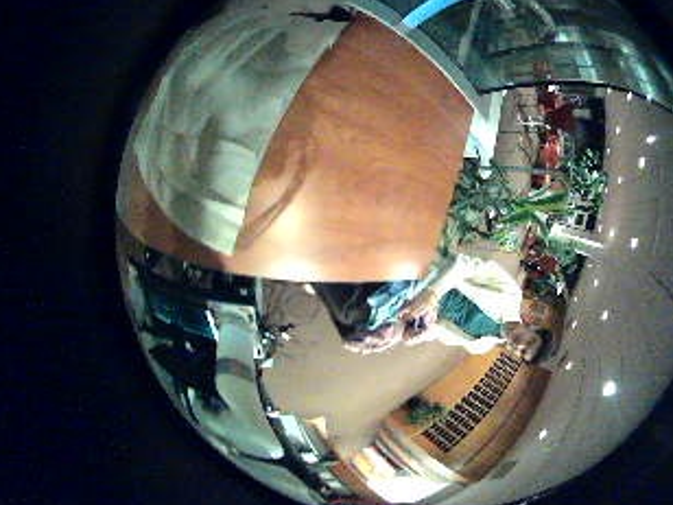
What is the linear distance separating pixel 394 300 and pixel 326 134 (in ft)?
1.977

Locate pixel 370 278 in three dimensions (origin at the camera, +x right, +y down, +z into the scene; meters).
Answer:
(0.080, 0.066, 0.408)

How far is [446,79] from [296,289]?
1365mm

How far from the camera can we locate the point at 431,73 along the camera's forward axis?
214mm

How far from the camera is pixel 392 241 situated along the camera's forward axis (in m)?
0.383

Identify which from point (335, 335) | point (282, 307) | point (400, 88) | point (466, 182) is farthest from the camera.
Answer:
point (335, 335)

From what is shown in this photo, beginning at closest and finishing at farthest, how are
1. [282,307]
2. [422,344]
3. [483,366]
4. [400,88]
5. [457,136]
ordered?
[400,88], [457,136], [282,307], [422,344], [483,366]

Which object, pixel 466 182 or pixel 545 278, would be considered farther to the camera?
pixel 545 278

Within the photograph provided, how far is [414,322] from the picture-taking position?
65.0 centimetres

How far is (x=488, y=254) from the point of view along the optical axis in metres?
1.454

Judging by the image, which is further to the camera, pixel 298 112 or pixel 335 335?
pixel 335 335

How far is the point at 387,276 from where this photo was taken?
1.382 feet

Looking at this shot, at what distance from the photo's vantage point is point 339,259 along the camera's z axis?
365 mm

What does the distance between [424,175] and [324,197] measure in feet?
0.826

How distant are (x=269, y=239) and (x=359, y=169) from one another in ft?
0.698

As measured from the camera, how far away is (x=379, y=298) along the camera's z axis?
2.188 feet

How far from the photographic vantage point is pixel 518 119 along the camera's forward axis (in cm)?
93.7

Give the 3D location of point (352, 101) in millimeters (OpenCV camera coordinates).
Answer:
(1, -279, 240)

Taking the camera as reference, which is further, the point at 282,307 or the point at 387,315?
the point at 282,307

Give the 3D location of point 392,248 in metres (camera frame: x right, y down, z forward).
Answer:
(0.134, -0.009, 0.391)

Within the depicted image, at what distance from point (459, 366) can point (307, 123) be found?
565.8 cm

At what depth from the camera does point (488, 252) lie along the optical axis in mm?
1451

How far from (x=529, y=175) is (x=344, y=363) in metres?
4.840
